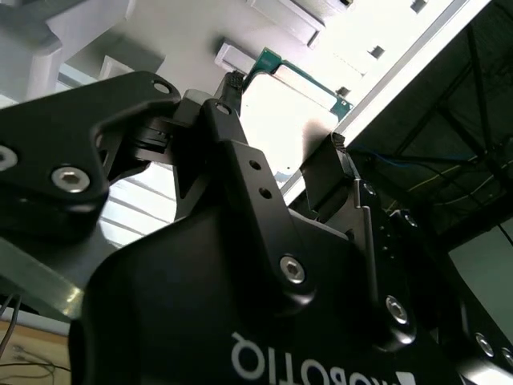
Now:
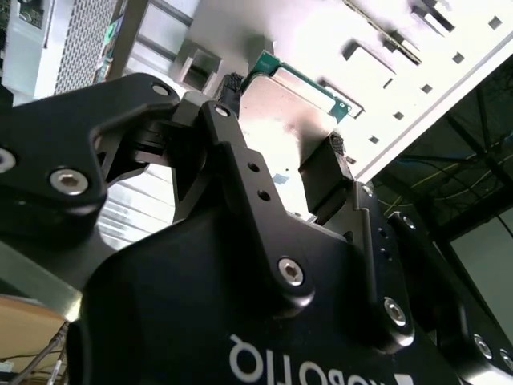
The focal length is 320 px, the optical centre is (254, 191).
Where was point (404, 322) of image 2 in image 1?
on the gripper
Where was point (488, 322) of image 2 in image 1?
on the gripper
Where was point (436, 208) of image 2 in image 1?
[434, 215]
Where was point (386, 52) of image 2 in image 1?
out of view
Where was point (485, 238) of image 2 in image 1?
[485, 249]
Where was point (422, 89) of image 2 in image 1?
[373, 54]
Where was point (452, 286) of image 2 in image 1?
on the gripper
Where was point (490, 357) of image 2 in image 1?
on the gripper
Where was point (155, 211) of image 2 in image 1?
hidden
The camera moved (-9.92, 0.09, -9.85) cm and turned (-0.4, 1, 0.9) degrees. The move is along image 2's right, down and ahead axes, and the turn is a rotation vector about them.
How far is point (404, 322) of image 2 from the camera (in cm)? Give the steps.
In image 1: it moves with the camera, so can't triangulate
Depth by eye ~ 7.6 cm
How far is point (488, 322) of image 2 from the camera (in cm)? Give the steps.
In image 1: it moves with the camera, so can't triangulate
Depth by eye ~ 9.9 cm
